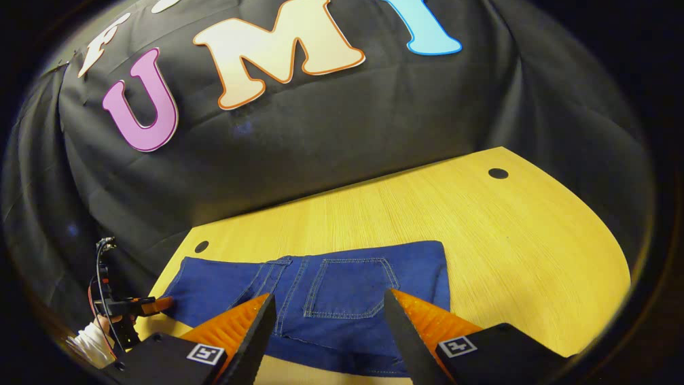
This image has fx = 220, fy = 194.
From the viewpoint of this photo, the spot at pixel (229, 84) is 0.395 m away.
Looking through the camera, the spot at pixel (376, 330) is about 0.202 m away.
In this image, the depth of the spot at pixel (398, 115) is roughly 0.509 m.
In camera coordinates, the spot at pixel (334, 131) has a depth of 0.507 m.
Along the camera's viewing axis, the spot at pixel (379, 138) is 0.535 m out.
The distance of the spot at pixel (398, 115) from the spot at pixel (229, 84) is about 0.419 m.
A string stretched from the spot at pixel (306, 205) to the spot at pixel (179, 219) would measure 0.422 m.
The picture puts the spot at pixel (179, 219) at a depth of 0.547 m.
